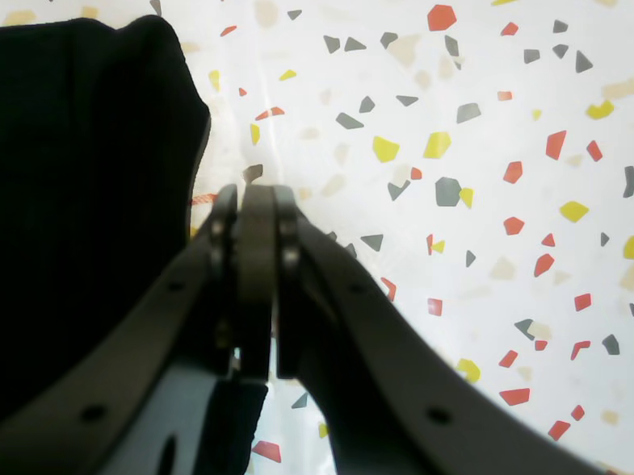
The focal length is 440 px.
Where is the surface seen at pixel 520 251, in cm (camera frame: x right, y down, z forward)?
(9.6, 0.7, 22.5)

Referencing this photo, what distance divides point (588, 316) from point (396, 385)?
206 mm

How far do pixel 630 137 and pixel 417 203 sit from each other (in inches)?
4.30

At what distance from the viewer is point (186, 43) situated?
0.665 ft

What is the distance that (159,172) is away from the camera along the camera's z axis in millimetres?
192

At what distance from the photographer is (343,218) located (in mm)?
212

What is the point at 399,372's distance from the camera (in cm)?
6.5

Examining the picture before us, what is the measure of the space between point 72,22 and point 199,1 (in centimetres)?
5.7

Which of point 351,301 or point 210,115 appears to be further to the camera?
point 210,115

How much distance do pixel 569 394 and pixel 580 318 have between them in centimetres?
3.7

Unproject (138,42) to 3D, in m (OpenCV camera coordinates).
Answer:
(-0.079, -0.086, 0.190)

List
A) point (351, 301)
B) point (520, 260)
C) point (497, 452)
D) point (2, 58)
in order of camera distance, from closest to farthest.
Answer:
point (497, 452) → point (351, 301) → point (2, 58) → point (520, 260)

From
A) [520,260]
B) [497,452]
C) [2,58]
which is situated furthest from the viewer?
[520,260]

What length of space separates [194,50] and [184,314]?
16.6cm

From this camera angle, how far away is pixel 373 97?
21.6 centimetres

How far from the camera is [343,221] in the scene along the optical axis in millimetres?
212

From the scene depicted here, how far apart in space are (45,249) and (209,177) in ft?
0.26

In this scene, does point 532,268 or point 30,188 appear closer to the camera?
point 30,188

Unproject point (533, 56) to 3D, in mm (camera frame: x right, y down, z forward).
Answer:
(101, -86, 227)

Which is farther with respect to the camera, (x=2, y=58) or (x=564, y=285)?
(x=564, y=285)

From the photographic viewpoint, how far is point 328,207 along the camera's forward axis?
0.21m

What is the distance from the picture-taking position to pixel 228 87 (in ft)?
0.67

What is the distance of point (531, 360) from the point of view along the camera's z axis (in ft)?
0.74
